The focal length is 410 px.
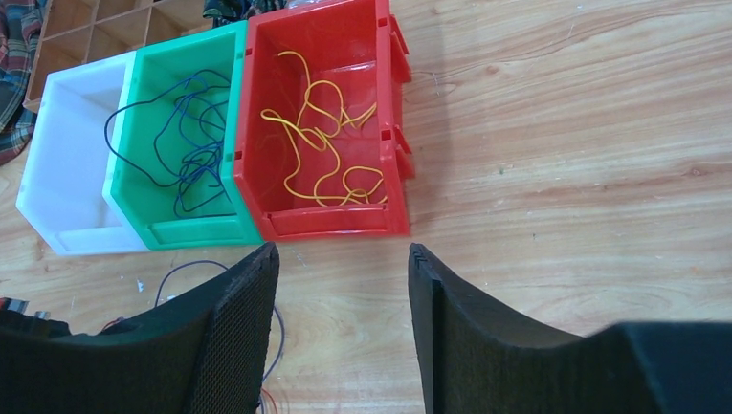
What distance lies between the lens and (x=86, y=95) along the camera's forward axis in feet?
1.41

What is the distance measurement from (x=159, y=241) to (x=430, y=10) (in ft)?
1.05

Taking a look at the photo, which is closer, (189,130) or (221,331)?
(221,331)

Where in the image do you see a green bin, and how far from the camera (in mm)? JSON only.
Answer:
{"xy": [198, 231], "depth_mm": 346}

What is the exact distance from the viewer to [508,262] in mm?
298

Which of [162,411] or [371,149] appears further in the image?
[371,149]

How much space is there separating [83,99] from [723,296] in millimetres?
582

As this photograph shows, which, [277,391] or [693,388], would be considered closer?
[693,388]

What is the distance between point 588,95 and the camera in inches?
12.12

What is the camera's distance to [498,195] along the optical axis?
0.31 m

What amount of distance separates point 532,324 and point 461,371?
0.75 inches

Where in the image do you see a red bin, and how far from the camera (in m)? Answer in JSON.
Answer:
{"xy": [322, 224], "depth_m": 0.312}

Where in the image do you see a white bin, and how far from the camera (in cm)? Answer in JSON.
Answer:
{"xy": [65, 163], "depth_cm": 41.2}

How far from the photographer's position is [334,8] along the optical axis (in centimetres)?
31.3

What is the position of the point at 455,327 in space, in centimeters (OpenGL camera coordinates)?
(1.7, -2.2, -7.7)

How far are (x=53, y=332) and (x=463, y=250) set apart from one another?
0.26 m

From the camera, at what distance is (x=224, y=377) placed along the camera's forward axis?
8.4 centimetres

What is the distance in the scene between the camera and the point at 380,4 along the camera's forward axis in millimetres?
295

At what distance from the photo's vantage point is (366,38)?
34.6 cm

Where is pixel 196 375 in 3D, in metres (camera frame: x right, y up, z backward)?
(-0.029, -0.029, -0.070)
